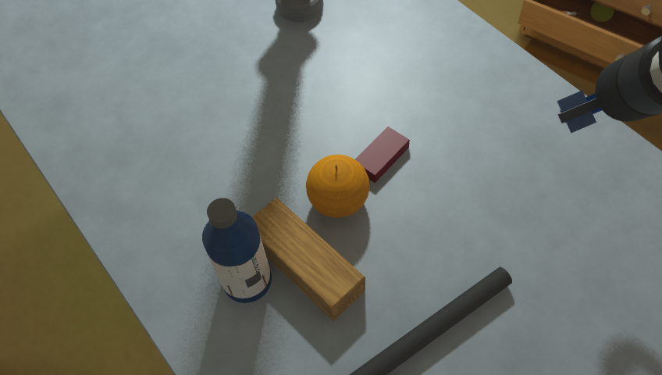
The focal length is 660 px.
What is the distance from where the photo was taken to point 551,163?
0.906 meters

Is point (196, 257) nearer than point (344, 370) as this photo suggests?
No

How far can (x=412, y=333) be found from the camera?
2.496ft

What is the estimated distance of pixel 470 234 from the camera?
85.3cm

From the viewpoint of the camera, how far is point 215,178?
91.9cm

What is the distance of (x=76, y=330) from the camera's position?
1.756 metres

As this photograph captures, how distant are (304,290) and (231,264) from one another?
12.1cm

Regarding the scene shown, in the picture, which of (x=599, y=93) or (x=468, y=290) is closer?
(x=599, y=93)

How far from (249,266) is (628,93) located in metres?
0.426

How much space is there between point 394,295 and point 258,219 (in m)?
0.196

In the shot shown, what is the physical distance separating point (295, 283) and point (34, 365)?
1198 millimetres

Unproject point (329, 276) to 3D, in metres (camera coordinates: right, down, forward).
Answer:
(-0.001, 0.106, 0.783)

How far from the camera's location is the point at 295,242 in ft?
2.656

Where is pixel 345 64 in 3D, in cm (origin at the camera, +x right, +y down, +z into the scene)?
(2.3, -19.2, 102.2)

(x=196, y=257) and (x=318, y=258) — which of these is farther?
(x=196, y=257)

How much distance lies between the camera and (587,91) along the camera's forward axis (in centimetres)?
211.0

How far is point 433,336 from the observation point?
76.2cm
